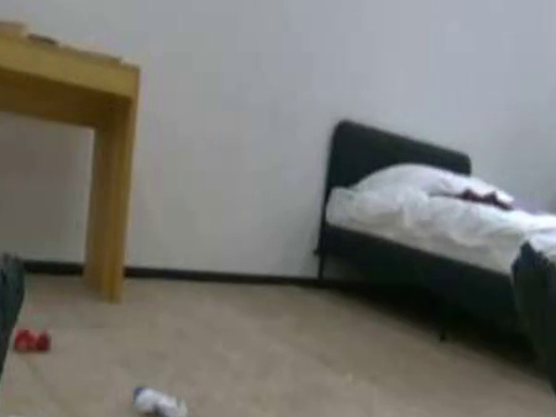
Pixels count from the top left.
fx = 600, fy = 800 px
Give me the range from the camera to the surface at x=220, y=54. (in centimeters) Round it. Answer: 338 cm.
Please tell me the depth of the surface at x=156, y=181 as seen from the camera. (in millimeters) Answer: 3184 mm.
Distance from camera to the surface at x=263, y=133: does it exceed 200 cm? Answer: Yes.
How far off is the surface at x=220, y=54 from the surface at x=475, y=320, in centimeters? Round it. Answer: 193 cm.
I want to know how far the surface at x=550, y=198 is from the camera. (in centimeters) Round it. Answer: 578 cm.
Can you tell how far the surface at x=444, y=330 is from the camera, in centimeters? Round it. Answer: 349 cm.
